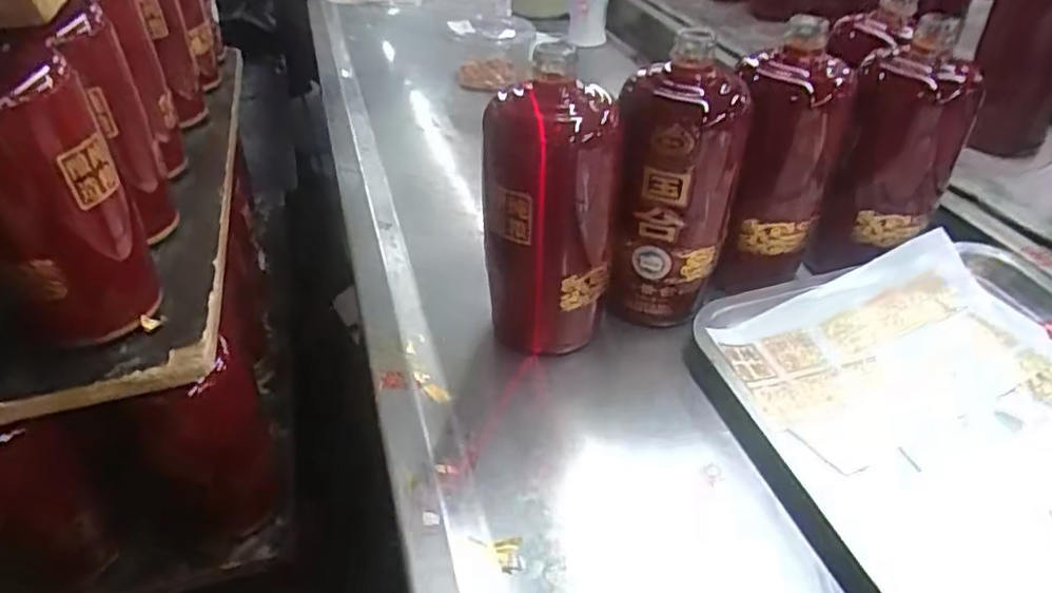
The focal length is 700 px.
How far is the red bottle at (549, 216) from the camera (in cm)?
43.5
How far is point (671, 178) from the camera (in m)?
0.420
